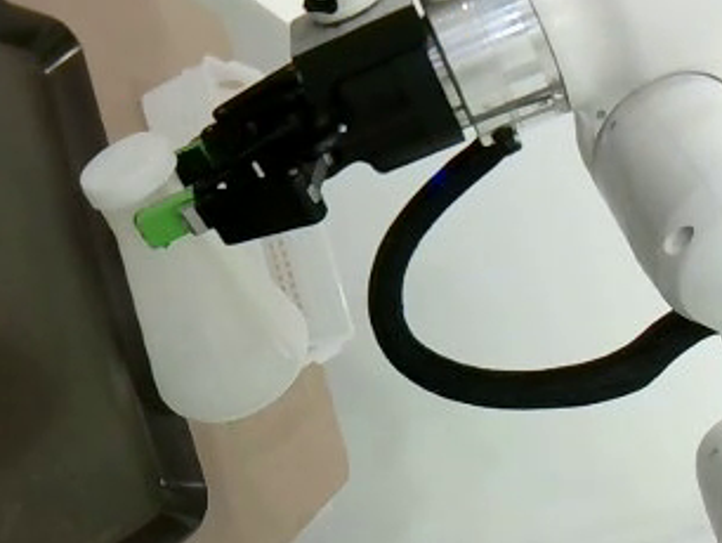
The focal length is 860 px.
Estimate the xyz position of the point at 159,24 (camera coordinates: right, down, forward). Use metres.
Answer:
(-0.200, -0.254, 0.830)

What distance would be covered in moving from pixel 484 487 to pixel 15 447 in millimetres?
1539

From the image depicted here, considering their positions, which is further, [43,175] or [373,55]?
[43,175]

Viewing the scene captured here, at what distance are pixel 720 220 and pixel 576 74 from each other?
0.309 feet

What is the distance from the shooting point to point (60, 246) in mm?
556

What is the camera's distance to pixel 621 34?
0.379m

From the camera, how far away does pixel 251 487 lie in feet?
2.503

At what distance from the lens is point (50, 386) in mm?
502

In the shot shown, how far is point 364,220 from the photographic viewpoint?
5.703ft

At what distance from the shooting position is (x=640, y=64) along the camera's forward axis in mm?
385

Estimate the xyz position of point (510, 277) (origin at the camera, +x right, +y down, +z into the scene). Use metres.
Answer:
(0.314, 0.009, 1.776)

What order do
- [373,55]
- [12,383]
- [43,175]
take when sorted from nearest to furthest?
[373,55] < [12,383] < [43,175]

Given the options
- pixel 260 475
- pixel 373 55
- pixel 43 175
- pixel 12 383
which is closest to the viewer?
pixel 373 55

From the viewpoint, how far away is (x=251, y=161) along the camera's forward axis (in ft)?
1.285

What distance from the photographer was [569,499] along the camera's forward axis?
1850 millimetres

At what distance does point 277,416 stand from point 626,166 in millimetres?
559

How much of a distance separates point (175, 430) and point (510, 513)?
142.1cm

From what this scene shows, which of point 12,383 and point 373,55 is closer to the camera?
point 373,55

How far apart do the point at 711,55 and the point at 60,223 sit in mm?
422

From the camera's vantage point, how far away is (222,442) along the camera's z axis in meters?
0.729

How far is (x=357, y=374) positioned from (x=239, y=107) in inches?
57.66

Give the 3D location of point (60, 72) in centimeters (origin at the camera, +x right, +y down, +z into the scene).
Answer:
(-21.9, -15.2, 59.6)
